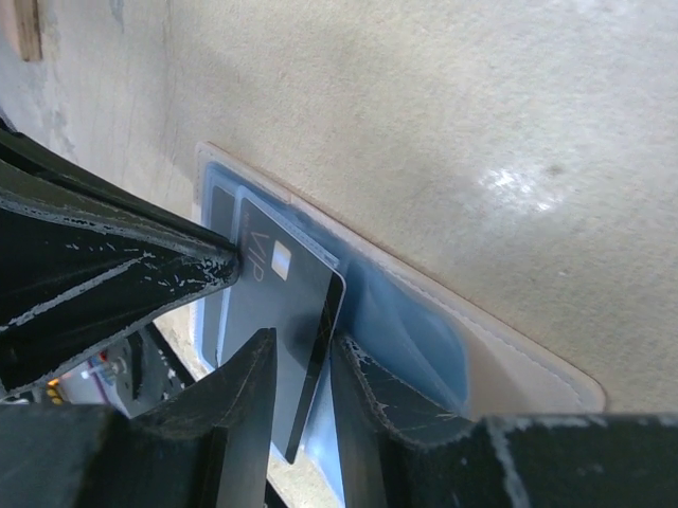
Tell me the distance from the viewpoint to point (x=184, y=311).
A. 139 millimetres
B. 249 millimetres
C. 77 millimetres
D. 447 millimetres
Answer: B. 249 millimetres
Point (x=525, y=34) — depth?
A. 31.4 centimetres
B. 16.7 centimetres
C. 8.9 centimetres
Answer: C. 8.9 centimetres
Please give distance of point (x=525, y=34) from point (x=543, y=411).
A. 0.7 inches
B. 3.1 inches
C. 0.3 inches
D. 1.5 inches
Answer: B. 3.1 inches
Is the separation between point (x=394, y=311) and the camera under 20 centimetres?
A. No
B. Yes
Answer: B. Yes
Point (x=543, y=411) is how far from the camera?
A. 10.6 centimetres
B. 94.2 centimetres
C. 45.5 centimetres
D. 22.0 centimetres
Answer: A. 10.6 centimetres
